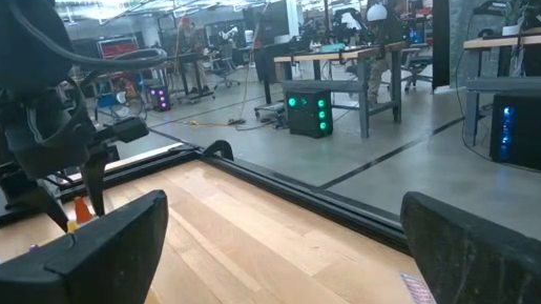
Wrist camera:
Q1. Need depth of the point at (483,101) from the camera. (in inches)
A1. 125.7 inches.

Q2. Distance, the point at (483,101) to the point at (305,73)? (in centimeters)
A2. 184.5 centimeters.

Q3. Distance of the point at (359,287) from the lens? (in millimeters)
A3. 335 millimeters.

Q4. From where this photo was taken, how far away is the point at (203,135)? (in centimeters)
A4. 387.9 centimeters.

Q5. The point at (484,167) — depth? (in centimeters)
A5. 238.1 centimeters.

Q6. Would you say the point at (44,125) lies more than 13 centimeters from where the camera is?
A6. Yes.

